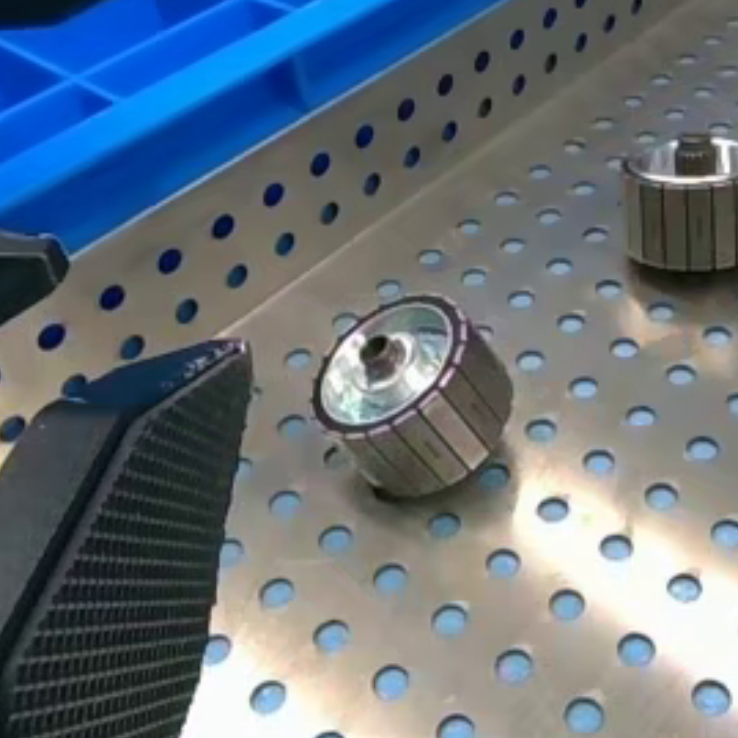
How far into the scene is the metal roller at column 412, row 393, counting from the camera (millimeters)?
219 mm
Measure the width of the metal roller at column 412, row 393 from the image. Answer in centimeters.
3.5 cm
